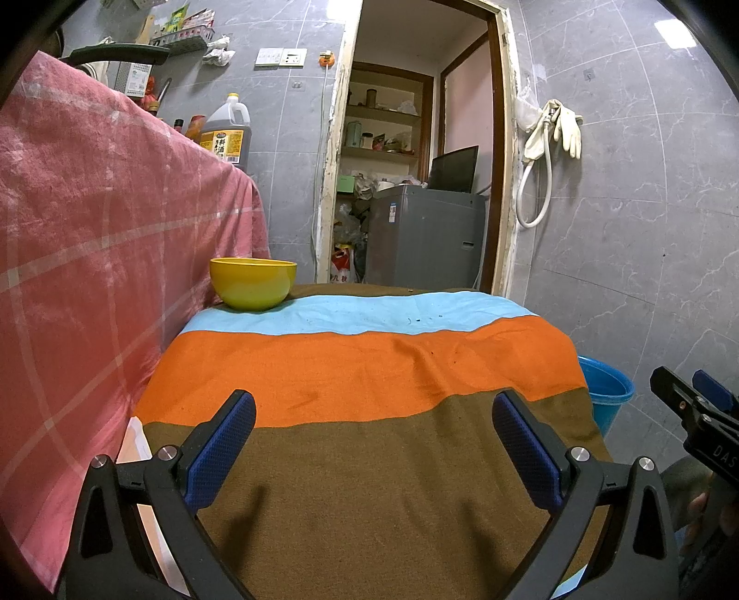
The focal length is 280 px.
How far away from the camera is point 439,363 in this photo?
0.821 ft

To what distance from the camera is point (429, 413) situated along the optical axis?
0.643ft

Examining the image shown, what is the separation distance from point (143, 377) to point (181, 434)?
131 mm

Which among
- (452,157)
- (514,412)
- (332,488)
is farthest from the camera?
(452,157)

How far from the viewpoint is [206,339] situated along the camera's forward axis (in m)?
0.260

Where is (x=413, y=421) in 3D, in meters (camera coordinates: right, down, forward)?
(0.030, 0.078, 0.188)

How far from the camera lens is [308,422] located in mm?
178

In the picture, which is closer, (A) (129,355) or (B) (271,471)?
(B) (271,471)

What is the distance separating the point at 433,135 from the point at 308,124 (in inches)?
62.13

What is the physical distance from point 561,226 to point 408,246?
0.704m

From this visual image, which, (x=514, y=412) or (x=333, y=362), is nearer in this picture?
(x=514, y=412)

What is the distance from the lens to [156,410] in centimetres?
16.3

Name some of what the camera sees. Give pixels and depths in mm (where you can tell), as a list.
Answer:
- pink checked cloth (93,221)
- yellow bowl (253,282): 353 mm
- striped cloth (369,369): 245 mm

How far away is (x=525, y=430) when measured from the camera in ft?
0.259

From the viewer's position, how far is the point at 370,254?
167.3 centimetres

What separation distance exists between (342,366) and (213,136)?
65.9 centimetres

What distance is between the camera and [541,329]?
33.7 centimetres

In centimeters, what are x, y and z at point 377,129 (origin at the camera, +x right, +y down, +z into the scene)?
(5.0, -146.6, 194.8)
